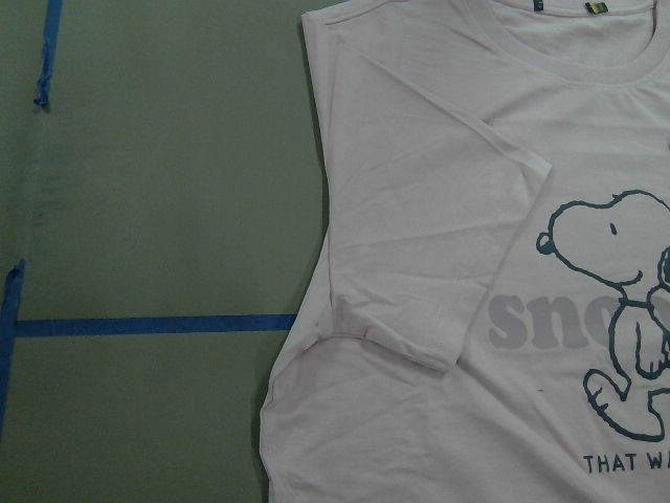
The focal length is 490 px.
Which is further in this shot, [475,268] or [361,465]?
[475,268]

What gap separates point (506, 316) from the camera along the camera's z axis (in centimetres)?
32.2

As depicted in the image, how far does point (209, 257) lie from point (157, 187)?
60mm

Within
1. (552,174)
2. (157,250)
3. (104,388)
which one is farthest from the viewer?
(552,174)

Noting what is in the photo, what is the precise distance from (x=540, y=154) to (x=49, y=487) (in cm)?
38.2

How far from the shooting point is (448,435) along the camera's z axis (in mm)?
298

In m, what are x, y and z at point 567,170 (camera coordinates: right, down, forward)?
(0.171, -0.062, 0.359)

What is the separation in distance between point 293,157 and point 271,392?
0.158 metres

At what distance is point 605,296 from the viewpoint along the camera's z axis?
33.5cm

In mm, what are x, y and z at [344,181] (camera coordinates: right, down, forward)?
(7, -50, 338)

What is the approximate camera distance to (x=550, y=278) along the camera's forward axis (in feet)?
1.094

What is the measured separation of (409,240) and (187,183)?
0.154 meters

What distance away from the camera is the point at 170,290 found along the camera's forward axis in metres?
0.305

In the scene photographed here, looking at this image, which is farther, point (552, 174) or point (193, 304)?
point (552, 174)

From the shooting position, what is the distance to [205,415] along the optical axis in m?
0.287

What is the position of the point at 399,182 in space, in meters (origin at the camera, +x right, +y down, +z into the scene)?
(0.045, -0.050, 0.342)

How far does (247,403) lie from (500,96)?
286mm

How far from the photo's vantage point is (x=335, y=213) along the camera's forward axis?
12.96 inches

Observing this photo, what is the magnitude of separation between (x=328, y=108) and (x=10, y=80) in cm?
21.9

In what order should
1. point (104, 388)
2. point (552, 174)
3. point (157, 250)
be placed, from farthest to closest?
point (552, 174) → point (157, 250) → point (104, 388)

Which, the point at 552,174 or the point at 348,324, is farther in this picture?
the point at 552,174

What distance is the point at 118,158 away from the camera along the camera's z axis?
0.325 meters

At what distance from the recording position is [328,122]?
0.349 meters
